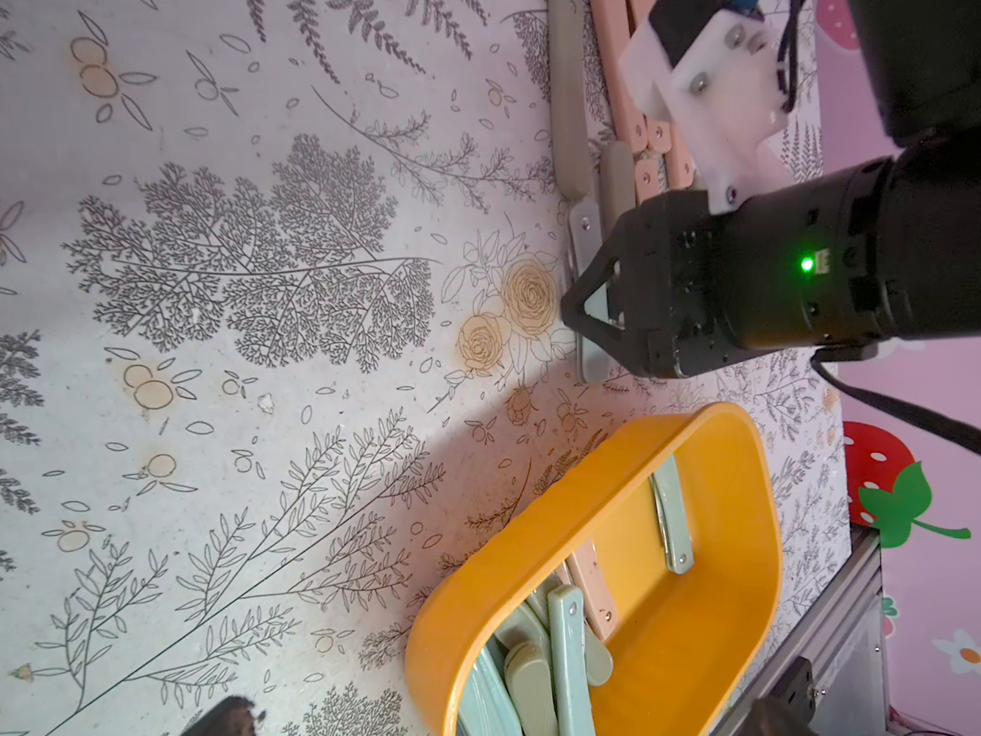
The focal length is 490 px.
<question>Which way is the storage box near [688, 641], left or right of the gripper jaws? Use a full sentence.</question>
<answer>Relative to the end effector, the storage box near [688, 641] falls on the right.</answer>
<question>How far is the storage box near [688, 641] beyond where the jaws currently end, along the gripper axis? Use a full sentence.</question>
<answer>Ignoring sideways offset, the storage box near [688, 641] is ahead of the fingertips along the gripper's pointing direction by 17.7 cm.</answer>
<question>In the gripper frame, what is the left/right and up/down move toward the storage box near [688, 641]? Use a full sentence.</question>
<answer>The sideways and vertical offset from the gripper's axis to the storage box near [688, 641] is 12.1 cm right and 18.0 cm down.</answer>
